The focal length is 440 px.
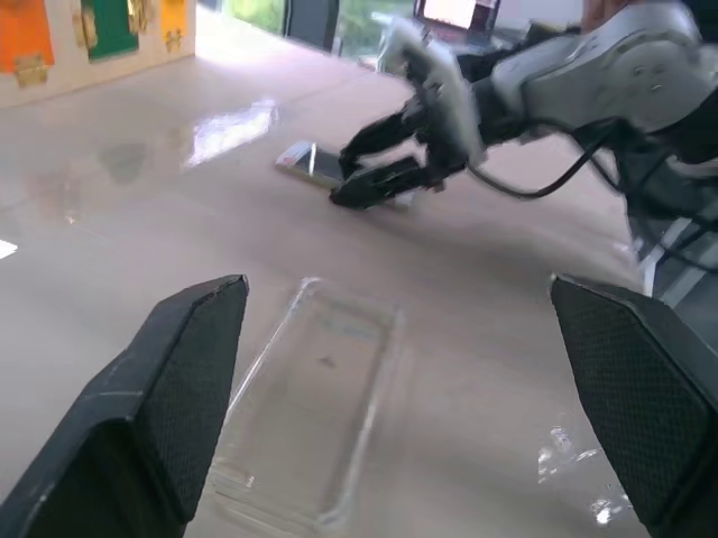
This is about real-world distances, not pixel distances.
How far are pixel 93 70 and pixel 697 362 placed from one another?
0.47 m

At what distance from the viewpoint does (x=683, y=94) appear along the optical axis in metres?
0.24

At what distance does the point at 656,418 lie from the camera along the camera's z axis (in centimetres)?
6.5

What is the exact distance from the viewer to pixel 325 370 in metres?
0.21

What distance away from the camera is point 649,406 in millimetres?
67

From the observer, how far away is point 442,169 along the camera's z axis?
0.952 feet

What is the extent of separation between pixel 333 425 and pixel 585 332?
0.12 meters

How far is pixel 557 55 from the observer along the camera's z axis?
250mm

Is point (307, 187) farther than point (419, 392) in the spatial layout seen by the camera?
Yes

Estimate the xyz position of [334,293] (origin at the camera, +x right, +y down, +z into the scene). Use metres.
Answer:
(-0.014, 0.013, 0.247)

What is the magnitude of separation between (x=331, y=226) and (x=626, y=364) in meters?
0.24

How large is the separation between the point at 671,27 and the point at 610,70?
3.0 cm

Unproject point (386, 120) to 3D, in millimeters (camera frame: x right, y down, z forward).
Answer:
(19, -104, 306)

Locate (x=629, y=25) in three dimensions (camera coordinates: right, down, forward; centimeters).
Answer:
(14.1, -12.8, 22.7)

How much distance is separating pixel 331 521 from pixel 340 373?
0.218 feet

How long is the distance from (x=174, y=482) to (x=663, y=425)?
7.2cm

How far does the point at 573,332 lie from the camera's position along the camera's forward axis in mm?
90

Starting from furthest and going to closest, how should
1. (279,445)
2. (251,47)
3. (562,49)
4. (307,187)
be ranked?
(251,47), (307,187), (562,49), (279,445)

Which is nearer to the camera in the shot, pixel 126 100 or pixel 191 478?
pixel 191 478

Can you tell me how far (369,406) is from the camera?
194 mm

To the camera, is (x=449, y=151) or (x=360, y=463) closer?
(x=360, y=463)

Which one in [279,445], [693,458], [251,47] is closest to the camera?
[693,458]

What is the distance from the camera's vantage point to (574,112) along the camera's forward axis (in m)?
0.26
